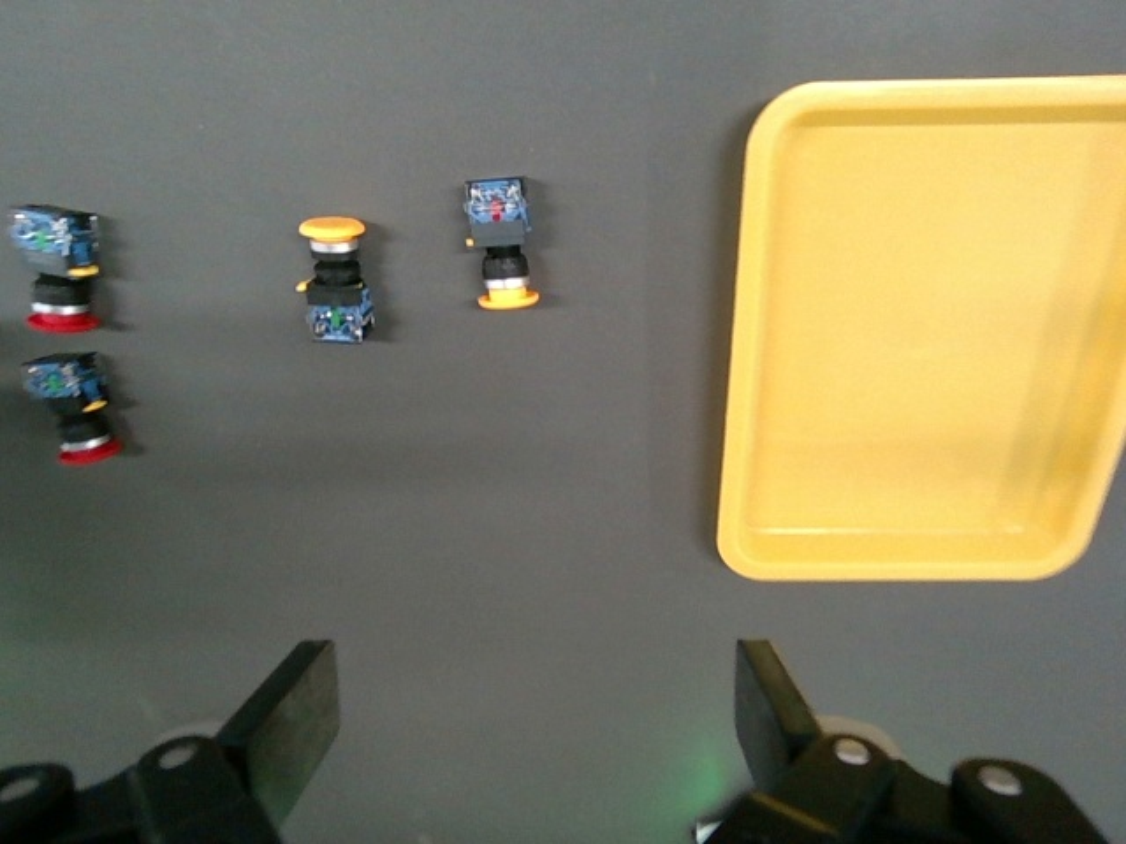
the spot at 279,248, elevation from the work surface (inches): 0
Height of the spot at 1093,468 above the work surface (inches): 1
